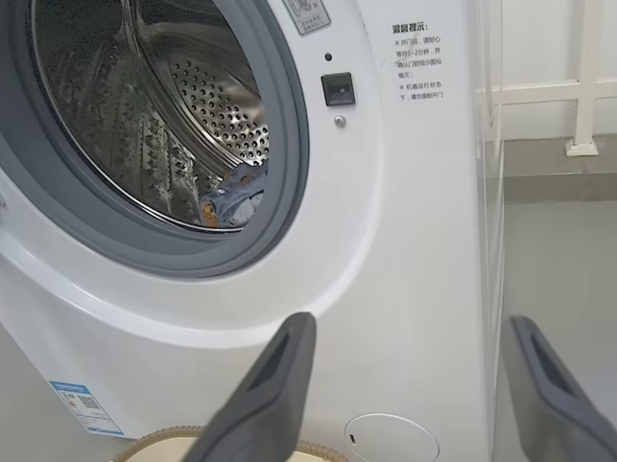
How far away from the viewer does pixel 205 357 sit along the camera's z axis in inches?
20.23

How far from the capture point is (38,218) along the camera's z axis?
513 millimetres

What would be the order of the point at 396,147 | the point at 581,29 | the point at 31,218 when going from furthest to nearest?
1. the point at 581,29
2. the point at 31,218
3. the point at 396,147

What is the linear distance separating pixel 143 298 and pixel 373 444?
0.289 meters

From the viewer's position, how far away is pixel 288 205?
401 mm

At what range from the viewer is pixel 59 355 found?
61.7cm

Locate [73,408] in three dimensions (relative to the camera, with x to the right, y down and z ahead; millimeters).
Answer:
(-313, 242, 684)

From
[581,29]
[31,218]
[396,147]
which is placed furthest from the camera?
[581,29]

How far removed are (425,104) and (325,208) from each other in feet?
0.410

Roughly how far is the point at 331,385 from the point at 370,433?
2.97 inches

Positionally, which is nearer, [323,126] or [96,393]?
[323,126]

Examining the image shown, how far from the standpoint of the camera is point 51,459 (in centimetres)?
71.6

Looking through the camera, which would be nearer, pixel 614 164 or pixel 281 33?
pixel 281 33

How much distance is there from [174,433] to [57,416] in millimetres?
397

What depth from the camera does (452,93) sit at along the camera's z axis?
292 millimetres

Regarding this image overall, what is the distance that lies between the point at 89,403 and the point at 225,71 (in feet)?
1.576

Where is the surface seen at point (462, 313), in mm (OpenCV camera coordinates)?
(126, 69, 370)

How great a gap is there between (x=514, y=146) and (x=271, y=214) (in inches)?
34.86

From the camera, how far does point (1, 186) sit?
50.4 centimetres

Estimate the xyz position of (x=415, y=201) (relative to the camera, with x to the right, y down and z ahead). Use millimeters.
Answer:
(78, -21, 339)

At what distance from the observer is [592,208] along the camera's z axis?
960 mm

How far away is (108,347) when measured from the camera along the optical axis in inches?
22.31
